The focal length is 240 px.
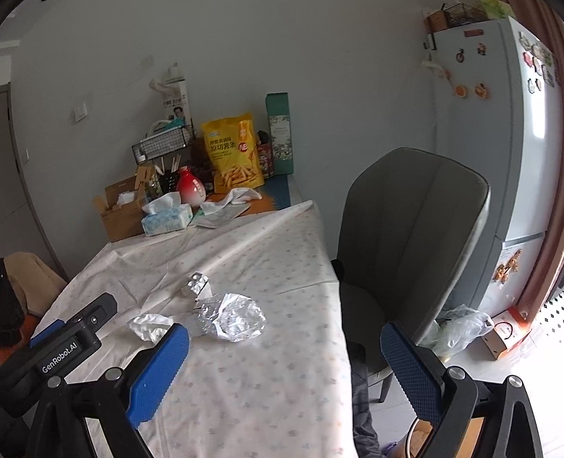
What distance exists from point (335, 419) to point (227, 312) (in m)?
0.199

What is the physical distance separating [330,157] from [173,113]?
2.378 ft

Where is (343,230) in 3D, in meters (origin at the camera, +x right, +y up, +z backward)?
(0.202, -0.005, -0.783)

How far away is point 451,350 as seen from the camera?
76.0 centimetres

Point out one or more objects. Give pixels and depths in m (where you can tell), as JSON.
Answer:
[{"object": "grey chair", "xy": [410, 236], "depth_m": 0.570}, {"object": "plastic bag", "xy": [462, 327], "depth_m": 0.736}, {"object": "fridge", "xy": [513, 141]}, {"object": "tissue", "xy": [149, 325], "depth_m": 0.291}]

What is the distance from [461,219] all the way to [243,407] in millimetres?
475

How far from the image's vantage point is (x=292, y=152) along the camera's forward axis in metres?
1.061

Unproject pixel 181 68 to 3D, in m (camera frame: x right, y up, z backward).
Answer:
(-0.446, 0.735, -0.853)

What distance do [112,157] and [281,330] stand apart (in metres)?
1.262

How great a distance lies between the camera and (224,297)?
32.6cm

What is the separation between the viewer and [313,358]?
269 mm

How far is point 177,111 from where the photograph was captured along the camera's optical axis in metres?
0.887

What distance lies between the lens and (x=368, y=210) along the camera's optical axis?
699mm

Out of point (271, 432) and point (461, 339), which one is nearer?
point (271, 432)

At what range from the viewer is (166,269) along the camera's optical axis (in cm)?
47.9

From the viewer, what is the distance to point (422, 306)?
1.374 ft

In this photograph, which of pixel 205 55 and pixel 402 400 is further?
pixel 205 55

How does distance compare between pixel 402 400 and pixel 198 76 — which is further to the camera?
pixel 198 76
